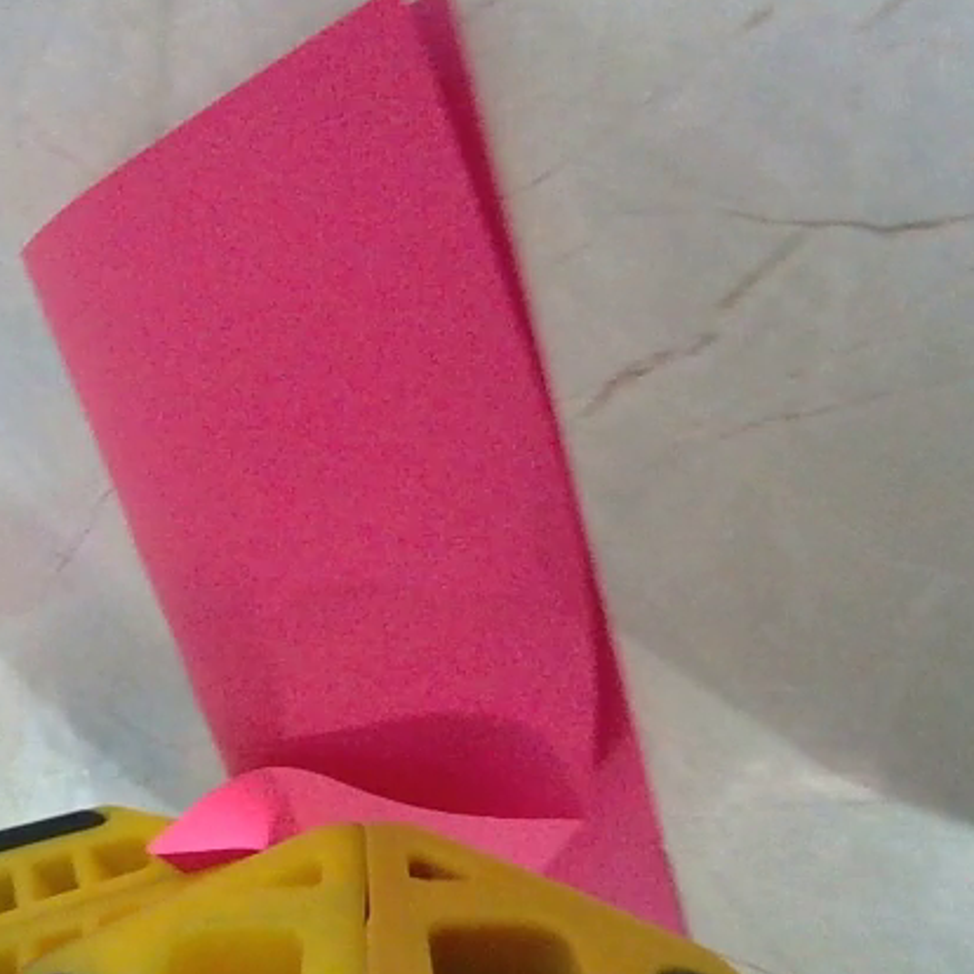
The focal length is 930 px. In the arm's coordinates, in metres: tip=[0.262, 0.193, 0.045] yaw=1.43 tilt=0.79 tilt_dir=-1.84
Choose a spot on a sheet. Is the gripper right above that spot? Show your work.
Sheet: at (316, 431)
Spot straight below the gripper: (566, 731)
Gap right in the image ≈ -0.043 m
Gap up in the image ≈ 0.032 m
Image right, in the arm's axes = (cos(yaw), sin(yaw)) = (cos(1.43), sin(1.43)) = (0.140, 0.990)
Image up, in the arm's axes = (-sin(yaw), cos(yaw)) = (-0.990, 0.140)
Move = gap right × image right + gap up × image up = -0.043 × (0.140, 0.990) + 0.032 × (-0.990, 0.140) = (-0.038, -0.038) m
Goal = tip + move = (0.262, 0.193) + (-0.038, -0.038) = (0.224, 0.155) m
Length of the move = √((-0.038)² + (-0.038)²) = 0.054 m
Lined up (within 0.02 m)? 0.054 ≥ 0.02, so no
